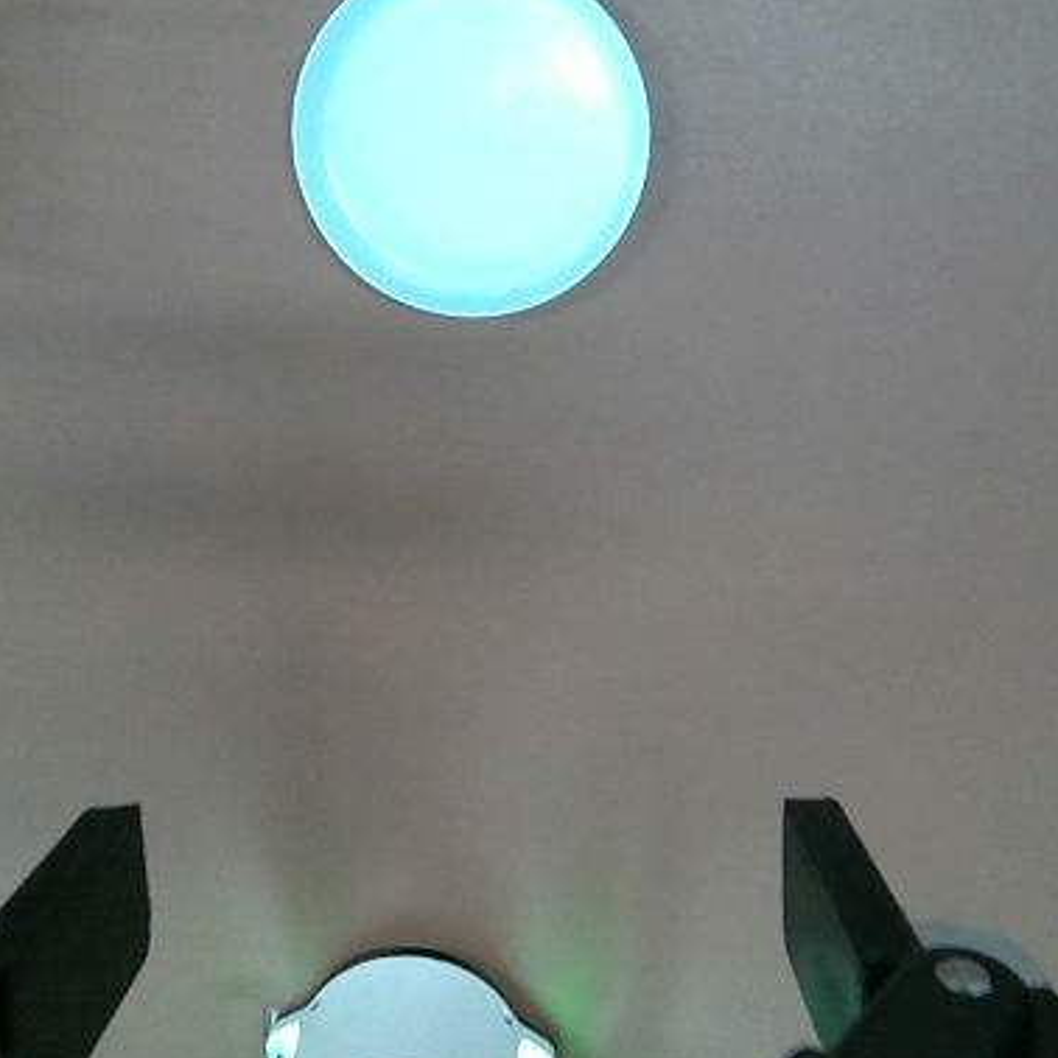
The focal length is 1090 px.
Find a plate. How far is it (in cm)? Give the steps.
Position in the image: (468, 107)
Edges: (292, 131), (647, 131)
Size in the image = 647 - 292 = 355 px
Real size ~ 18.3 cm
Depth = focal length * real size / size in the image = 1090 * 18.3 / 355 = 56.2 cm
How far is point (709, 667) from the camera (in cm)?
64.3
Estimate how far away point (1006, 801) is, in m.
0.66
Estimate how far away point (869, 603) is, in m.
0.63
